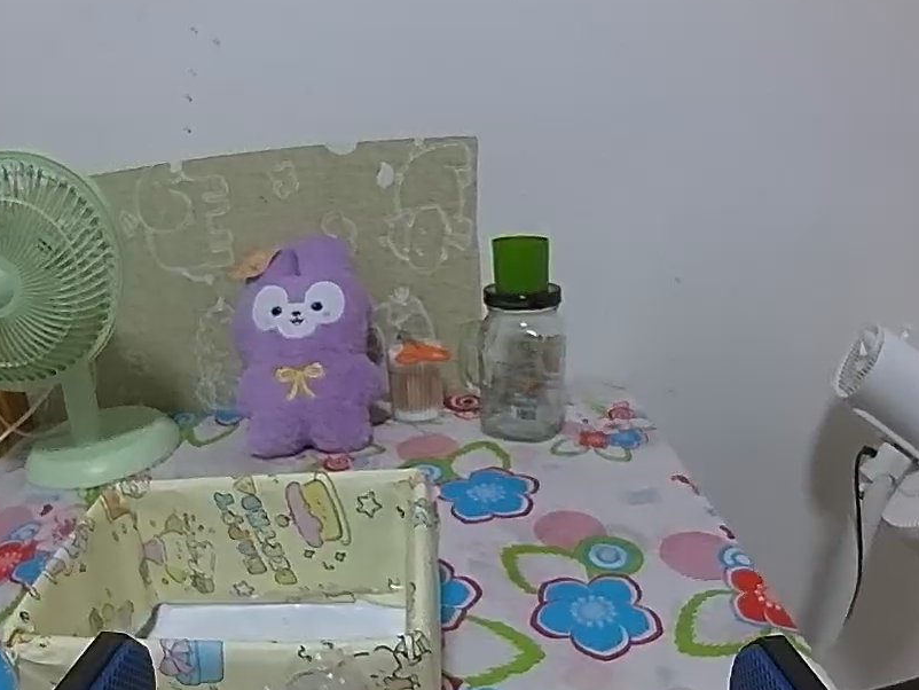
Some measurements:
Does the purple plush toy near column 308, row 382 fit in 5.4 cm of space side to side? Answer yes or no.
No.
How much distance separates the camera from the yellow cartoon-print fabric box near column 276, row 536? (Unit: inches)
Maybe 16 in.
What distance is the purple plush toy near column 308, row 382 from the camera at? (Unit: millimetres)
Depth: 640 mm.
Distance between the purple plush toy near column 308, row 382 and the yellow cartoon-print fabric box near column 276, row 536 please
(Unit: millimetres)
Close to 258 mm.
